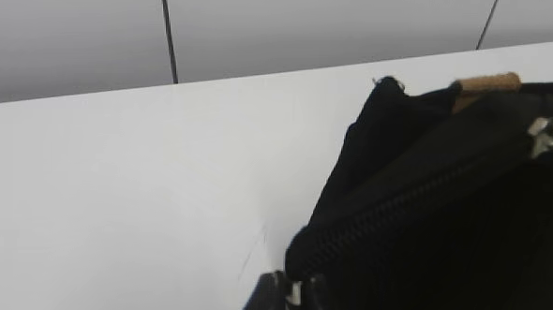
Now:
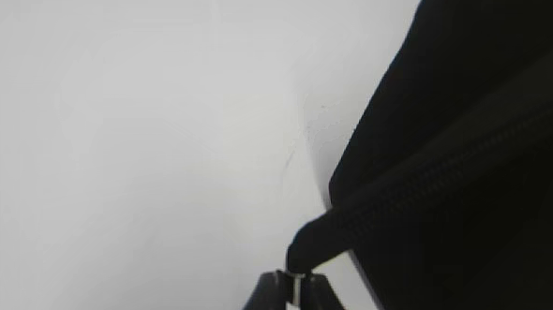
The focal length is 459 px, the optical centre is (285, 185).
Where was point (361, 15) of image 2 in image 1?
[304, 125]
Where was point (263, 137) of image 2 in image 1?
[214, 242]
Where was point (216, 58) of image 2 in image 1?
[169, 168]
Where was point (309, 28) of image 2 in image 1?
[257, 138]
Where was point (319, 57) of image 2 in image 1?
[266, 164]
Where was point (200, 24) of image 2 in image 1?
[155, 137]
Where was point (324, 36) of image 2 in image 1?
[271, 144]
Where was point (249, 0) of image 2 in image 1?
[202, 113]
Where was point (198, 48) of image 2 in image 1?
[153, 158]
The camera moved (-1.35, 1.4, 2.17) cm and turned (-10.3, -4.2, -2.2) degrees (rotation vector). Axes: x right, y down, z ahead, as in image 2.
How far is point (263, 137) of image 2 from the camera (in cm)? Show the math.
In image 1: (214, 242)
Lens distortion: small
Corrected for the turn = (214, 242) rotated by (10.3, 4.2, 2.2) degrees = (248, 157)
Shift in y = 157 - 137 = 20 px
Pixels from centre = 157 - 185 = -28 px
Depth = (focal length * move down - pixels from centre * move ahead) / shift = (459 * 1.4 - (-28) * 2.17) / 20 = (642.6 - (-60.76)) / 20 = 703.36 / 20 = 35.2 cm
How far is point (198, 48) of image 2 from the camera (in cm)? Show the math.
In image 1: (153, 158)
Lens distortion: small
Corrected for the turn = (153, 158) rotated by (10.3, 4.2, 2.2) degrees = (188, 70)
Shift in y = 70 - 48 = 22 px
Pixels from centre = 70 - 185 = -115 px
Depth = (focal length * move down - pixels from centre * move ahead) / shift = (459 * 1.4 - (-115) * 2.17) / 22 = (642.6 - (-249.55)) / 22 = 892.15 / 22 = 40.6 cm
